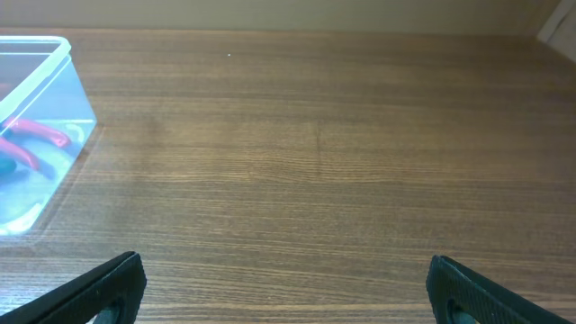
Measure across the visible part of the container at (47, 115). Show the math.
Actual span ≈ 16.4 cm
Edges: (48, 36), (48, 202)
Span in pixels = 202 − 36 = 166 px
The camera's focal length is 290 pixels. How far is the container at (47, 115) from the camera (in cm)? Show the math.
Depth = focal length × actual span ÷ span in pixels = 290 × 16.4 ÷ 166 = 28.7 cm
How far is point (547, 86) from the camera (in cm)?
45.0
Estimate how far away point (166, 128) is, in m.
0.351
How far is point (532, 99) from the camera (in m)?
0.424
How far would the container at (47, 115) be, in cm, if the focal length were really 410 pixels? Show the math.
Depth = focal length × actual span ÷ span in pixels = 410 × 16.4 ÷ 166 = 40.5 cm
